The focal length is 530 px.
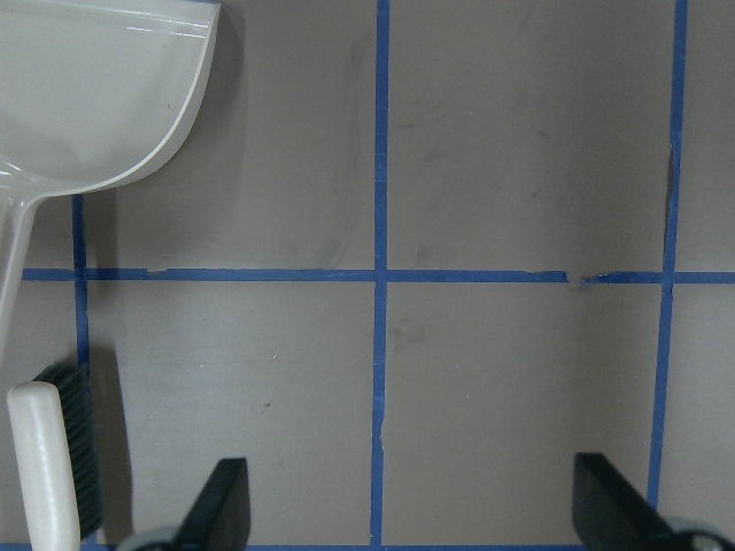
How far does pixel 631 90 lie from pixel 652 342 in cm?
20.9

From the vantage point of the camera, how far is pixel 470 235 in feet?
1.436

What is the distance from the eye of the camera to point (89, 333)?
1.447ft

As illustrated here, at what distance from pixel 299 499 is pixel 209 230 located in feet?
0.792

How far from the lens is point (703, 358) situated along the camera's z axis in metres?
0.452

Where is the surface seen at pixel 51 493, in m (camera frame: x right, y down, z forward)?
(-0.234, 0.159, 0.391)

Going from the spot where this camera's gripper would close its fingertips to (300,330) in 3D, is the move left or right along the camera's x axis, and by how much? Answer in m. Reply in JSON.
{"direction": "left", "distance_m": 0.069}

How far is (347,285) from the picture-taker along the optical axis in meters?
0.440

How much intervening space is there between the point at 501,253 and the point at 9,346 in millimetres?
415

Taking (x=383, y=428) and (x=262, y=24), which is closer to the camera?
(x=262, y=24)

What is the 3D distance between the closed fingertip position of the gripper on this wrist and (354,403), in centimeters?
29.5

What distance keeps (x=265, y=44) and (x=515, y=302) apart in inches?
11.38

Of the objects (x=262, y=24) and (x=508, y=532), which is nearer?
(x=262, y=24)

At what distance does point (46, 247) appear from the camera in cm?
43.4

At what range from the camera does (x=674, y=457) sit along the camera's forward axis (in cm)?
46.0

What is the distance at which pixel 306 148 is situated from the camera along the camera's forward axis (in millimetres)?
428

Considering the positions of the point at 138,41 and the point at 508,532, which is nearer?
the point at 138,41

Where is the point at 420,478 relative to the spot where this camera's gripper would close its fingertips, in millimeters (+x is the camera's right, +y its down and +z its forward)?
(32, 115, 297)

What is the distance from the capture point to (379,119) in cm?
42.7

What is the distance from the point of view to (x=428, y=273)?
1.444 feet

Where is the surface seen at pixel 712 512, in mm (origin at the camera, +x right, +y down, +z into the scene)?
(302, 207, 466)

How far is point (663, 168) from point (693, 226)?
0.181 feet

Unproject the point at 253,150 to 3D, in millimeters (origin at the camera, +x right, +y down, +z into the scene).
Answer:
(-93, -101, 428)

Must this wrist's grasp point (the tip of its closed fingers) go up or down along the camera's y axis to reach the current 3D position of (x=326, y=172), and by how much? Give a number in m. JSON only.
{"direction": "up", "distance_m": 0.142}

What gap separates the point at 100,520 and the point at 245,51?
0.406 m
